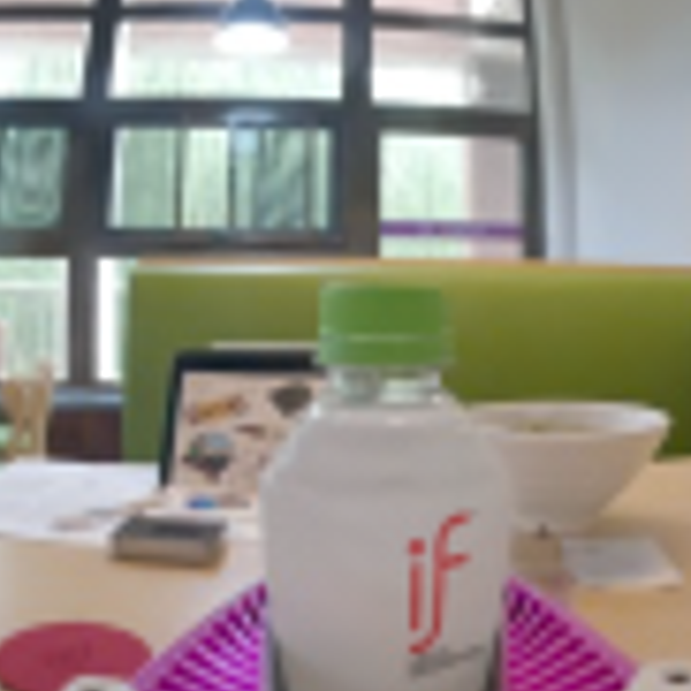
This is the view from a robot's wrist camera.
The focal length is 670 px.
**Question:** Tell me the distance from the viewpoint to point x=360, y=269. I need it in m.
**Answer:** roughly 1.283 metres

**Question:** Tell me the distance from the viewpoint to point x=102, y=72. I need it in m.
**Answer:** roughly 2.719 metres

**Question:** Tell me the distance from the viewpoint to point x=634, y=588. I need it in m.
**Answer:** roughly 0.391 metres

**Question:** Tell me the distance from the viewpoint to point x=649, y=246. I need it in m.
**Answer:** roughly 1.954 metres

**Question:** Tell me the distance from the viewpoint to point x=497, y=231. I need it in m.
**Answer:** roughly 2.950 metres

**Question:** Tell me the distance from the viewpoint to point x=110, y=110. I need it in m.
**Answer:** roughly 2.737 metres

